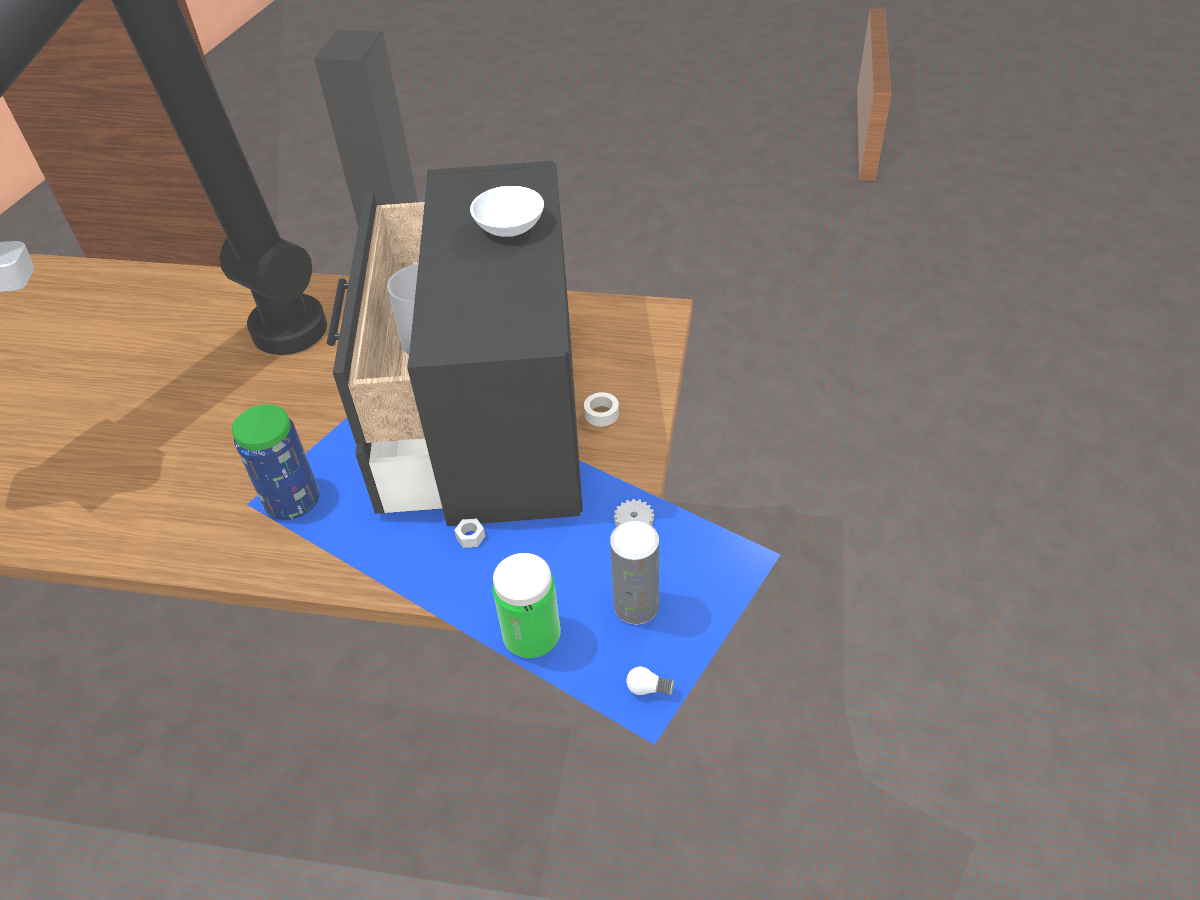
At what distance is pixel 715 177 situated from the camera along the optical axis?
323.3 cm

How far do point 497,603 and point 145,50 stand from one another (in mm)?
767

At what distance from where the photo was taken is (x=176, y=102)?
47.40 inches

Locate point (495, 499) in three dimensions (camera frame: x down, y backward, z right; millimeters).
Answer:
(62, -1228, -130)

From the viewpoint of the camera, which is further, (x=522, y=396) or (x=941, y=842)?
(x=941, y=842)

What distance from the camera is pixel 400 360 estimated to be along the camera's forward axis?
1.262 metres

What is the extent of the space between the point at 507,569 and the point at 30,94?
236.0cm

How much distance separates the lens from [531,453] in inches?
46.10

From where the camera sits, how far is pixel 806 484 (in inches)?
91.21

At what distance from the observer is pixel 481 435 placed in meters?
1.143

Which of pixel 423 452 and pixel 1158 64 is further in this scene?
pixel 1158 64

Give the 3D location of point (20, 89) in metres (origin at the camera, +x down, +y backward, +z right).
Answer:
(-0.956, -2.610, -1.537)

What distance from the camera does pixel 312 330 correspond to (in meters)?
1.498

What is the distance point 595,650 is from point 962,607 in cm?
121.9

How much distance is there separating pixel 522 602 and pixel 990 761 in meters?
1.212

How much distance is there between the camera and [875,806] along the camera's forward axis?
5.866 ft

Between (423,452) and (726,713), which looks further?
(726,713)
